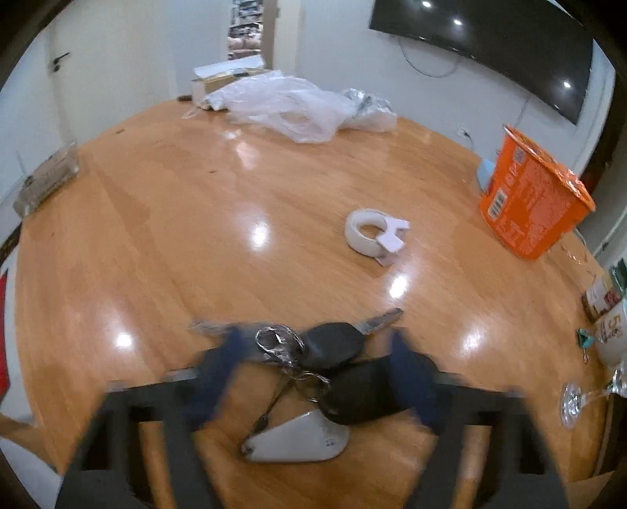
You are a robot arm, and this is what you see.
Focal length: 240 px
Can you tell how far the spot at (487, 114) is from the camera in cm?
107.1
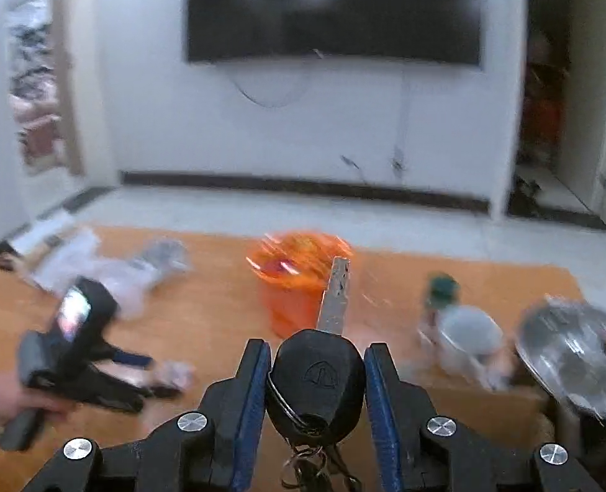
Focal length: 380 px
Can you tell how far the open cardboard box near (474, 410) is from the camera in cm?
21.6
